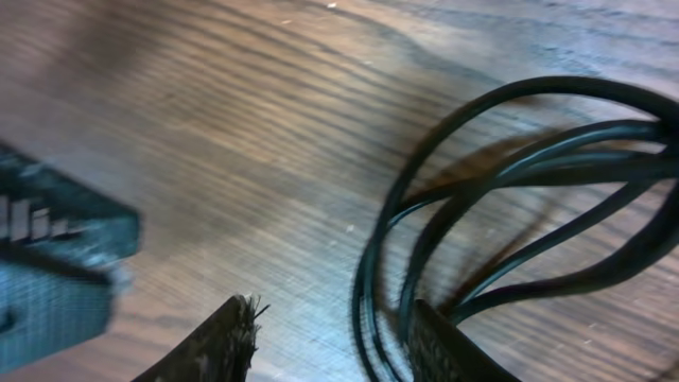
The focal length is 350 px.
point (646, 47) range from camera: 107 millimeters
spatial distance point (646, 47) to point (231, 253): 177 millimeters
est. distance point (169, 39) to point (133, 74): 27 millimeters
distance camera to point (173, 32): 157 millimeters
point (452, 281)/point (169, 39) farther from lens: Point (169, 39)
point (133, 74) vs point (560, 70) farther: Point (133, 74)
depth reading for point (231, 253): 167 millimeters
